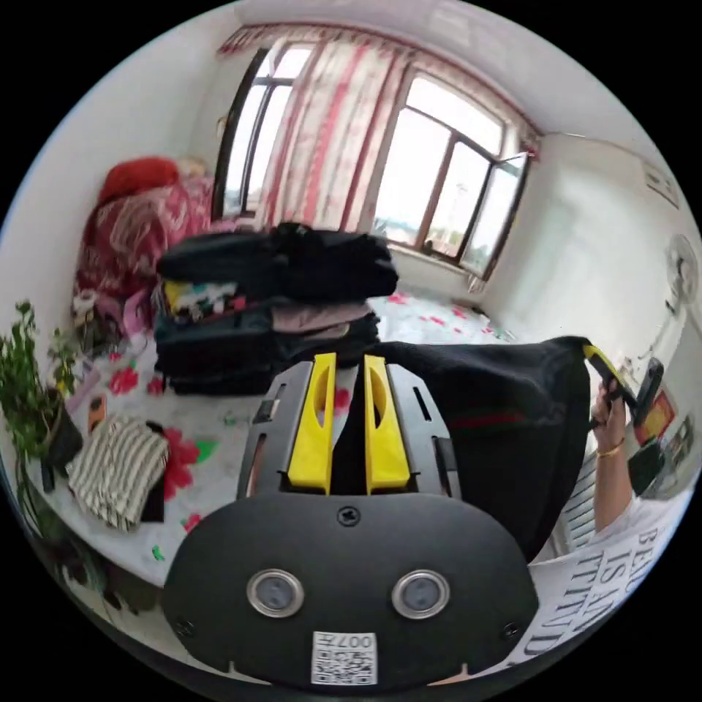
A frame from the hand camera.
Question: Estimate depth: the point at (343, 376). I need it in cm. Leave out the unit.
Answer: 69.4

Question: How far into the scene is the point at (405, 501), counting from the camera? I need it in cm. Leave out the unit.
Answer: 4.8

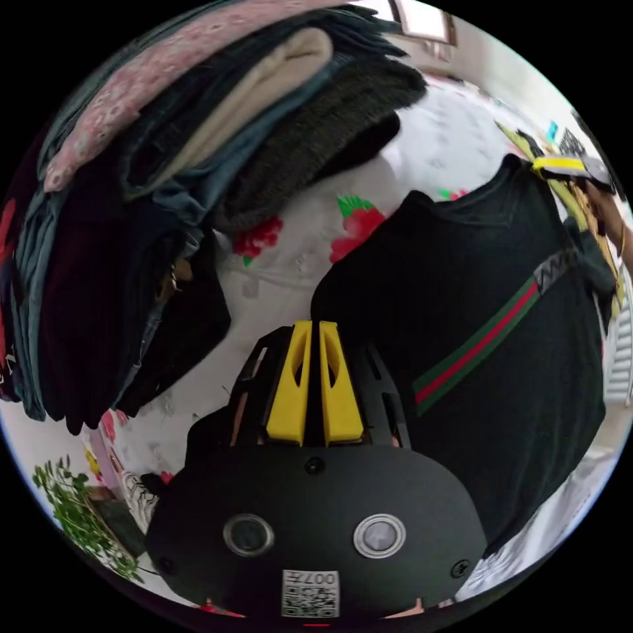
Question: Estimate depth: the point at (371, 176). I need it in cm. Leave out the unit.
Answer: 19.0

Question: How far into the scene is the point at (189, 426), counting from the camera? I need it in cm. Leave out the unit.
Answer: 16.8

